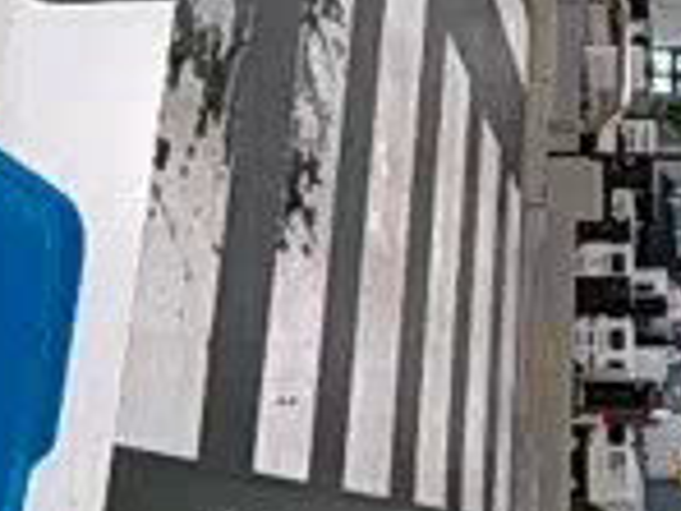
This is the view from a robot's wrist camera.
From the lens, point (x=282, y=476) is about 2.9 m away.
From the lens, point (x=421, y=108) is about 4.3 m away.
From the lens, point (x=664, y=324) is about 6.7 m away.
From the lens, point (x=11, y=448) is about 0.5 m away.
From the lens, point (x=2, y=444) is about 0.5 m away.
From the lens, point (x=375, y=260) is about 3.7 m away.
